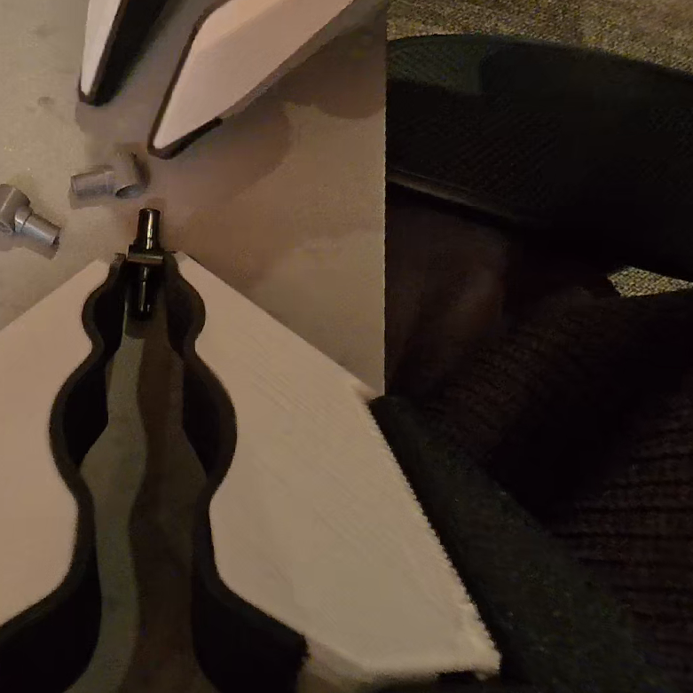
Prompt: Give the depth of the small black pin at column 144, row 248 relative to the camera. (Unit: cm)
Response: roughly 14.6 cm

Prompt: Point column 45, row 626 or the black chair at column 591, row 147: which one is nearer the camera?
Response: point column 45, row 626

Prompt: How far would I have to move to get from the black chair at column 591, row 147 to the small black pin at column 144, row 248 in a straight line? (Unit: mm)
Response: roughly 243 mm

